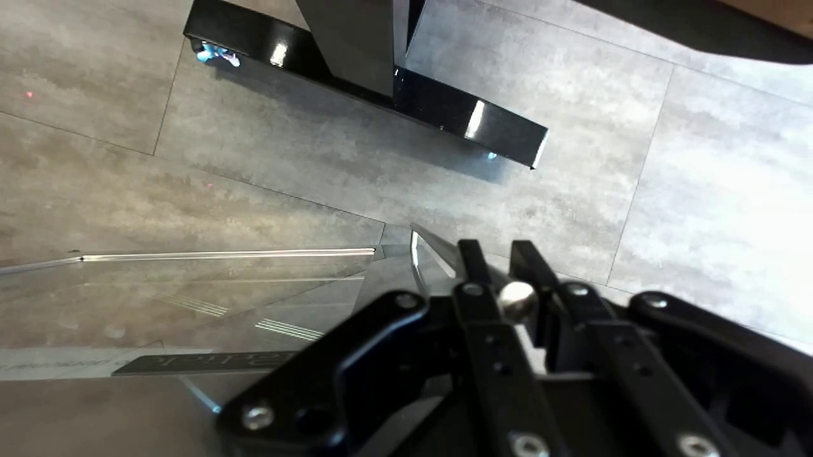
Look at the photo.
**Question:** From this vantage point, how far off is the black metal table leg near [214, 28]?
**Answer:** 74.6 centimeters

